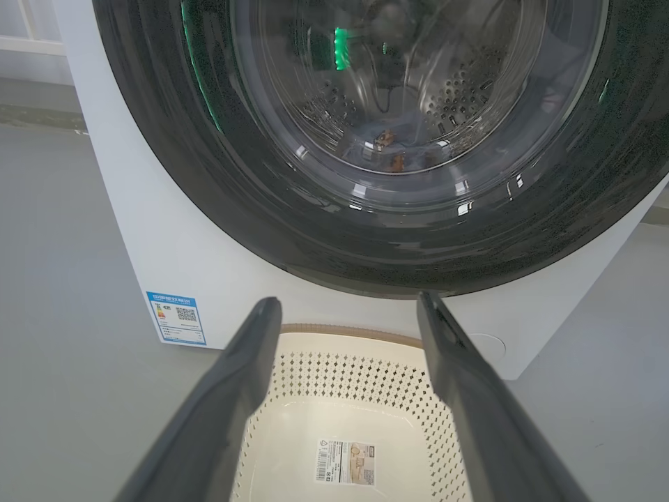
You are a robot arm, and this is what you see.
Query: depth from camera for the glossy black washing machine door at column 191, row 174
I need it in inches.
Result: about 12.8in
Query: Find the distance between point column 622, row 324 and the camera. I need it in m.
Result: about 0.708m
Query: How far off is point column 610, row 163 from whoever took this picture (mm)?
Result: about 270mm
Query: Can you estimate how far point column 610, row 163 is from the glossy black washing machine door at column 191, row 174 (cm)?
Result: about 37.3cm
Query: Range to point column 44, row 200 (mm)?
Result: about 765mm
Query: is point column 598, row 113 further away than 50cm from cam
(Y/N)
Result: N
